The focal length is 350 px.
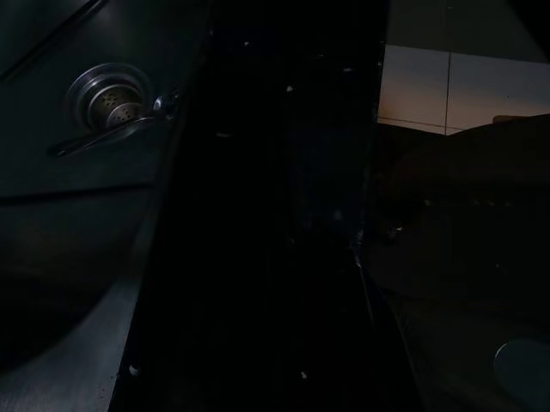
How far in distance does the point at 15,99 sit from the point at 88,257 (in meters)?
0.23

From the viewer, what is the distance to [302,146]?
127mm

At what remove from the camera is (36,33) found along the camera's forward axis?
1.424 feet

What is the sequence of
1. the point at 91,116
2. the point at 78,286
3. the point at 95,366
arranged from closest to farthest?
the point at 95,366, the point at 78,286, the point at 91,116

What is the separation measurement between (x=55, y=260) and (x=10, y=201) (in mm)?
94

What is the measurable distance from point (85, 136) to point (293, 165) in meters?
0.36

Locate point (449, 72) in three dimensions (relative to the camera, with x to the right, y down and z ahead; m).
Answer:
(0.536, -0.410, 1.074)

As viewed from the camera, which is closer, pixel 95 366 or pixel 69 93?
pixel 95 366

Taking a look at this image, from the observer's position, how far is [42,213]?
1.216 ft

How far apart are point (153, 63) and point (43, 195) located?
0.20m

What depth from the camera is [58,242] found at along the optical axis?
0.36 meters

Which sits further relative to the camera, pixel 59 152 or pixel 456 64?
pixel 456 64

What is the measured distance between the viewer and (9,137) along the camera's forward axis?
398mm

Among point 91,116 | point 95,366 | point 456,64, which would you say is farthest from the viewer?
point 456,64

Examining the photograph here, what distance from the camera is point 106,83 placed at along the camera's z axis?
426 mm

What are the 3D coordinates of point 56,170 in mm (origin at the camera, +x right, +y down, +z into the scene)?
(-247, -37, 386)

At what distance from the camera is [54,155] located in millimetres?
392

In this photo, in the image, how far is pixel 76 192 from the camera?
14.82 inches

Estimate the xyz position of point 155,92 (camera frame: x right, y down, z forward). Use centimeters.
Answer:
(-14.6, -13.5, 41.9)

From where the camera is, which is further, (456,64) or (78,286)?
(456,64)

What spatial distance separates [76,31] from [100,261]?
303 mm

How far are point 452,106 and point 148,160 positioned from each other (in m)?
0.96

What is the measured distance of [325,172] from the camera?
0.430ft
